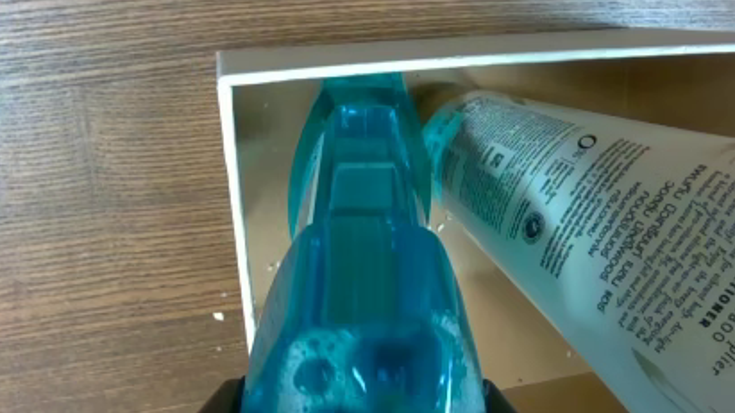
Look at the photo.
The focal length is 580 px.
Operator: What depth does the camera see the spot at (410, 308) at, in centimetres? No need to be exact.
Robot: 8 cm
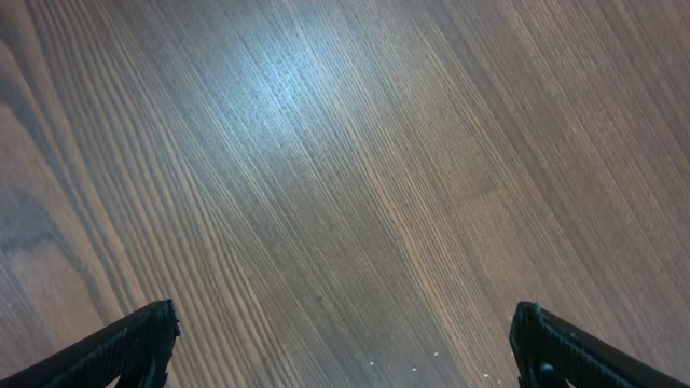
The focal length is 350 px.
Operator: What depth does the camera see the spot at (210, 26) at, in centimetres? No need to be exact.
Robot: 29 cm
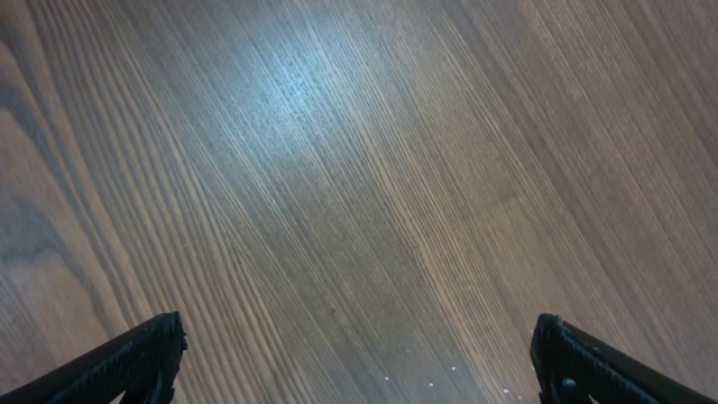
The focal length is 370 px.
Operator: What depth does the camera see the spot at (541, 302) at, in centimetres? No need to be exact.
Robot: 30 cm
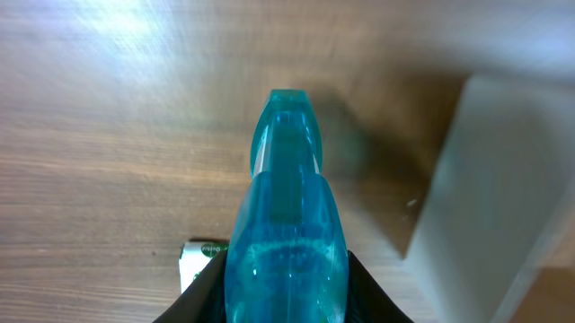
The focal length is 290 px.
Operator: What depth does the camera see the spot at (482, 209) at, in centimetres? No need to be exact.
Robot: 20 cm
